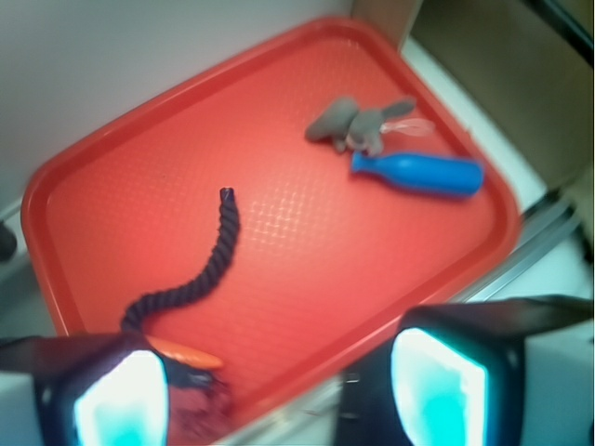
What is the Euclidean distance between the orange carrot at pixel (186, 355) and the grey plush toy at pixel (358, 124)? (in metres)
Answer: 0.234 m
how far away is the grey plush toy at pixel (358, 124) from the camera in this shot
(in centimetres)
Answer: 25.4 cm
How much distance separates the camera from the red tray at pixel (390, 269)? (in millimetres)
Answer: 259 mm
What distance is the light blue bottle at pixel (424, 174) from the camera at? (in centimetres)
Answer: 25.4 cm
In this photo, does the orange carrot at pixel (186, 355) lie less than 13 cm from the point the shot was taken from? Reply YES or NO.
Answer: NO
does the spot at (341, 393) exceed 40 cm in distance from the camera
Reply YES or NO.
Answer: NO
